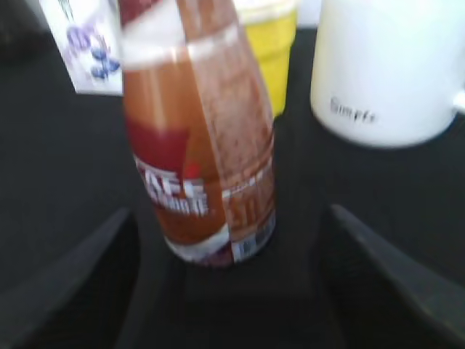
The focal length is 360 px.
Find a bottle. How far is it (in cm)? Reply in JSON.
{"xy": [197, 105], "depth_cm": 10.7}
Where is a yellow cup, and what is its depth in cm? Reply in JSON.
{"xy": [269, 21], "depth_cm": 19.3}
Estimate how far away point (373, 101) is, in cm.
19.0
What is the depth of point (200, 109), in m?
0.107
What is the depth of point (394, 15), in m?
0.163
